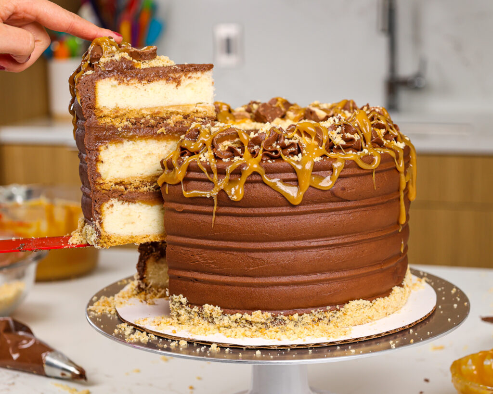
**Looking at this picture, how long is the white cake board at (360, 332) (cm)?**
24.3 cm or so.

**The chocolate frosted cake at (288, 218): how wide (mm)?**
Maybe 201 mm.

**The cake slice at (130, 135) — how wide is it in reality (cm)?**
Around 11.6 cm, I'd say.

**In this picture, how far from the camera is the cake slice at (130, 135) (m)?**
0.825 m.

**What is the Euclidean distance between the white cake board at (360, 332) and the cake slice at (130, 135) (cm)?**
approx 24.5 cm

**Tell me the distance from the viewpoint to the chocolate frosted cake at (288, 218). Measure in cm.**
Roughly 75.8 cm.

